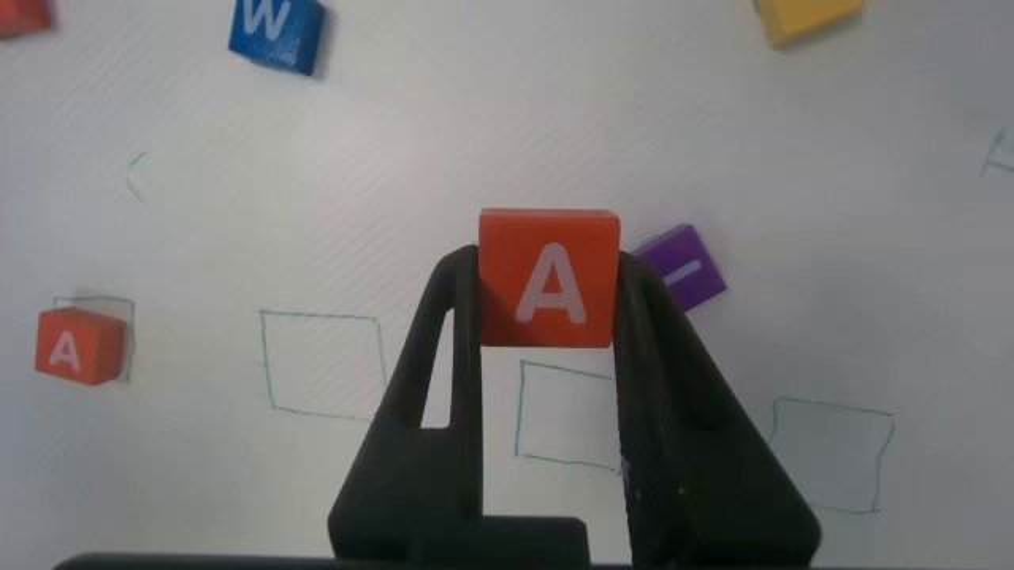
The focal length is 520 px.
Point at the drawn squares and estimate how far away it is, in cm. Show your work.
Position in the image: (566, 415)
Edges: (563, 463), (575, 368)
Apparent span = √((575 − 563)² + (463 − 368)²) = 96 px
Real span ≈ 4.5 cm
Distance from the camera = focal length × real span / apparent span = 520 × 4.5 / 96 = 24.4 cm
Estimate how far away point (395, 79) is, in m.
0.217
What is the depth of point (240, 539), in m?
0.258
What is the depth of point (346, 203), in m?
0.227
